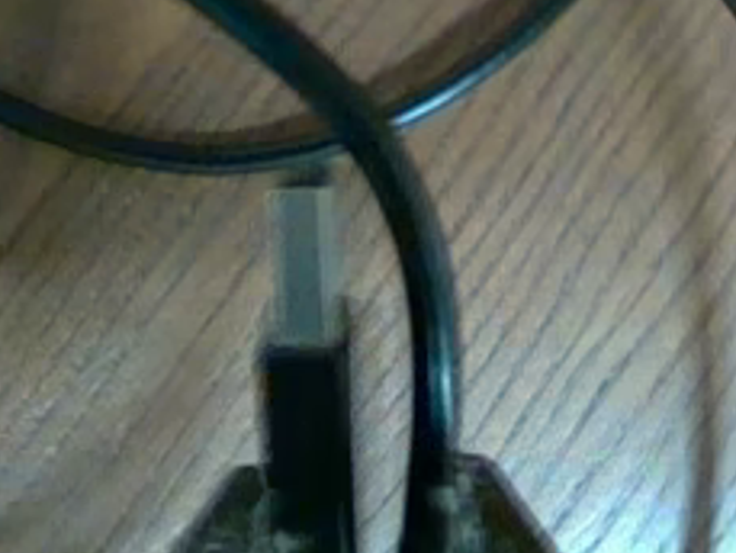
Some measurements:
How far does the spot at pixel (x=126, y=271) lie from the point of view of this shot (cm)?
16 cm
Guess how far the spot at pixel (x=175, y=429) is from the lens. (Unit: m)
0.16 m
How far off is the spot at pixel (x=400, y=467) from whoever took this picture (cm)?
17 cm
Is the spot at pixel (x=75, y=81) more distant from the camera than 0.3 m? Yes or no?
no
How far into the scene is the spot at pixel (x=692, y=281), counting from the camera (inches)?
7 in
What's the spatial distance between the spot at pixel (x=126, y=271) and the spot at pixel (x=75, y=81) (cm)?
3 cm
